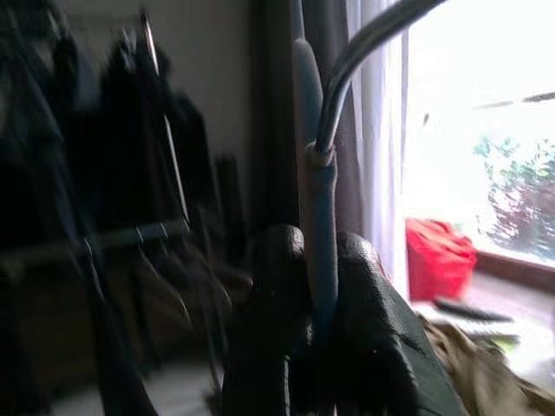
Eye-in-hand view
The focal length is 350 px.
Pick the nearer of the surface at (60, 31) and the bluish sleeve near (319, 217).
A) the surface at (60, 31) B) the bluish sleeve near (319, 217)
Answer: B)
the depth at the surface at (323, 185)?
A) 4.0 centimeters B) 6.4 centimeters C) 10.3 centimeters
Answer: B)
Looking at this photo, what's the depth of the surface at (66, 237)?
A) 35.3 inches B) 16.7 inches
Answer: A)
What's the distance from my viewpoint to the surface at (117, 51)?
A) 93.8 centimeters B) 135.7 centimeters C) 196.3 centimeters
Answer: A)
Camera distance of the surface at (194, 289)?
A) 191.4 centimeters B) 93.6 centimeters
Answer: B)
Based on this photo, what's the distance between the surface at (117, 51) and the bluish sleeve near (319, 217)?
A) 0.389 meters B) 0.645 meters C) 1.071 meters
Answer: C)
